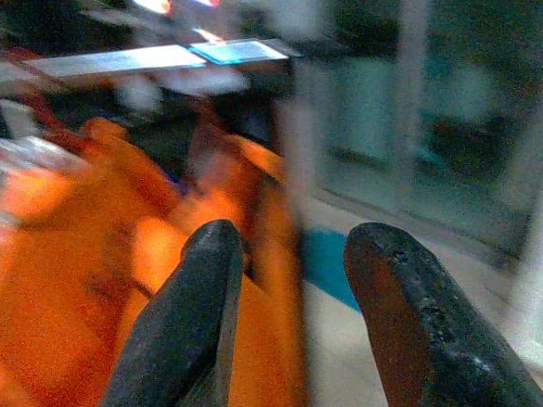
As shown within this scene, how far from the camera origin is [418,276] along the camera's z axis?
0.230 feet

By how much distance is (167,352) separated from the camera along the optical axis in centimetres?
5.7

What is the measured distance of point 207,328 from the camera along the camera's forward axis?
0.200 feet

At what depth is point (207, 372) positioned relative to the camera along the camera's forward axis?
0.192ft

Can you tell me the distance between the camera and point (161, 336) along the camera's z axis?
5.9 cm

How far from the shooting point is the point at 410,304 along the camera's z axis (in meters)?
0.066

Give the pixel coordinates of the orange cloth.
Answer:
[84, 289]

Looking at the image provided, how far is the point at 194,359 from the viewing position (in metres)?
0.057

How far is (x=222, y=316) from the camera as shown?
0.212 ft
